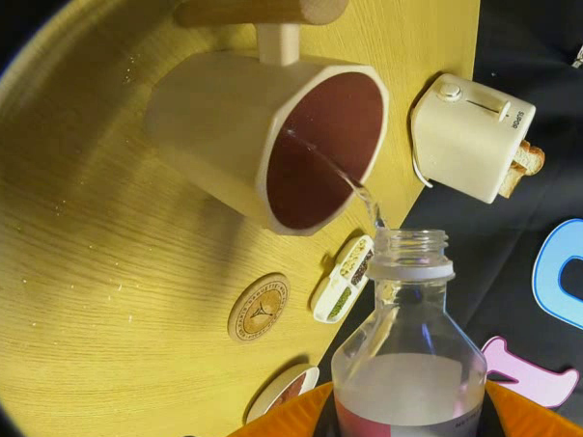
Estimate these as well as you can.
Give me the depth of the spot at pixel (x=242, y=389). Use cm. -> 32.4
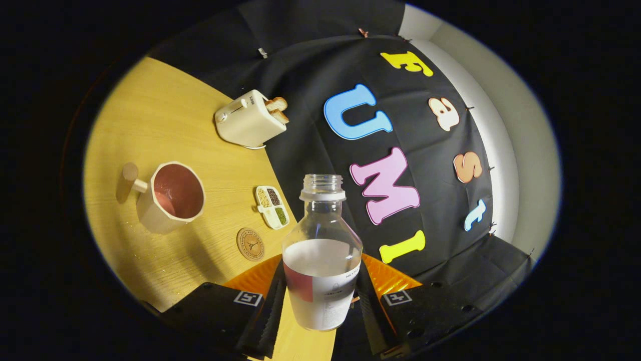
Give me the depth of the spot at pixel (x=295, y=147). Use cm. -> 76.4
